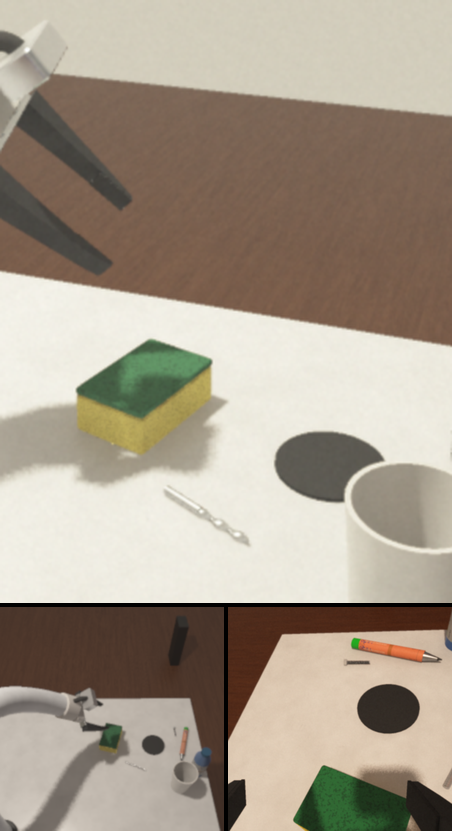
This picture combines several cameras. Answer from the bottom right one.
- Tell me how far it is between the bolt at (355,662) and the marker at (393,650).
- 6.3 centimeters
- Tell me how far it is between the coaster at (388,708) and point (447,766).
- 10.6 centimeters
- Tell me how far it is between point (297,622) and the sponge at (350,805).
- 214.9 centimeters
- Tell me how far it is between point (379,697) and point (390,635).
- 15.0 centimeters
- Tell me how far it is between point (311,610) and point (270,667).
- 198.5 centimeters
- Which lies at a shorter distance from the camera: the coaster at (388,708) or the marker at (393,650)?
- The coaster
